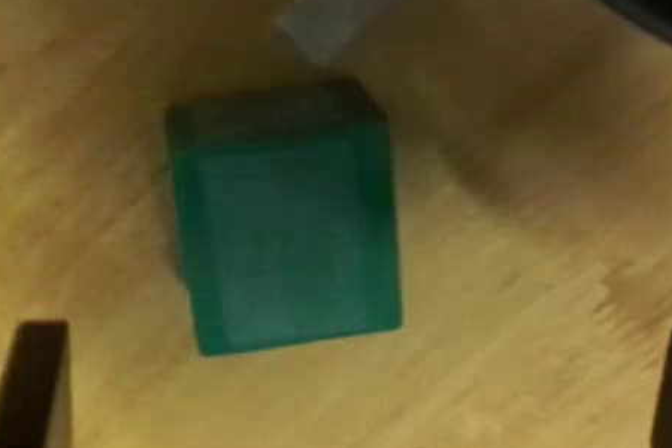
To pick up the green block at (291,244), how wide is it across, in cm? 3.7 cm
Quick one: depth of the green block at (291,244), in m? 0.187 m
